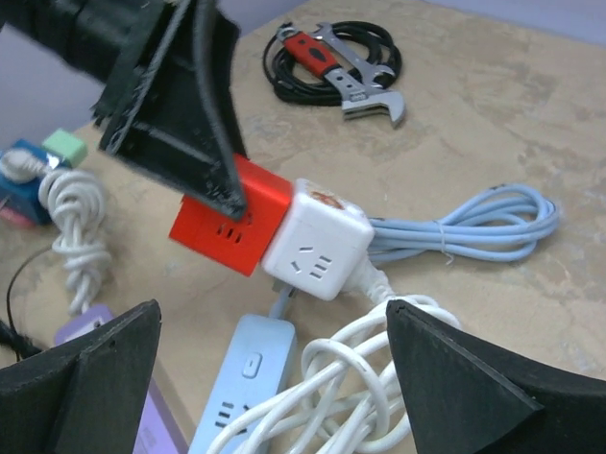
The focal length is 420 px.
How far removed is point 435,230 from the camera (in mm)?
333

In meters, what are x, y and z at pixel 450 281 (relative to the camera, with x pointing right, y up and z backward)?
(0.115, -0.043, -0.331)

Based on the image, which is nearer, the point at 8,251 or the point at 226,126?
the point at 226,126

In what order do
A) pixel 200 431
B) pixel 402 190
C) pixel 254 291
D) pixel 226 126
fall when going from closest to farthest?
pixel 200 431 → pixel 226 126 → pixel 254 291 → pixel 402 190

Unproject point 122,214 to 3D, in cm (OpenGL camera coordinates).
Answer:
(-20.0, 1.4, -45.1)

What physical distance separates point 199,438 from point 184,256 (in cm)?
18.0

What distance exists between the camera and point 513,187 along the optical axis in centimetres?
34.2

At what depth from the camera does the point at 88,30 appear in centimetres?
22.3

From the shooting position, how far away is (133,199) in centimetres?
46.5

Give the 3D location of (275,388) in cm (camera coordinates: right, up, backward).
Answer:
(-1.9, -10.7, -27.4)

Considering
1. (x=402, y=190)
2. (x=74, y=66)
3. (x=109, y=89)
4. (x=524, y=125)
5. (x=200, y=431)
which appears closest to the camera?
(x=109, y=89)

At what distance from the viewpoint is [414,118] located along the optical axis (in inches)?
18.35

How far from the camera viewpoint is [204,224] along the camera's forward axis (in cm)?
25.6

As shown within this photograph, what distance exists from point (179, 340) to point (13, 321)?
0.18 m

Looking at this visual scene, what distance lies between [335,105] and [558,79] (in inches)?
9.47

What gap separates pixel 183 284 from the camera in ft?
1.23

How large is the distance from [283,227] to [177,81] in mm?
104

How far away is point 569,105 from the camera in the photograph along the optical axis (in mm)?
435

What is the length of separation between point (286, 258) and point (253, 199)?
4.4cm

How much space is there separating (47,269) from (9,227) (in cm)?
10.9

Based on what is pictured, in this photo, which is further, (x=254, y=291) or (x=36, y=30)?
(x=254, y=291)

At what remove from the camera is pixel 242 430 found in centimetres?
22.8

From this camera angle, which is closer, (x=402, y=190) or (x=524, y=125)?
(x=402, y=190)
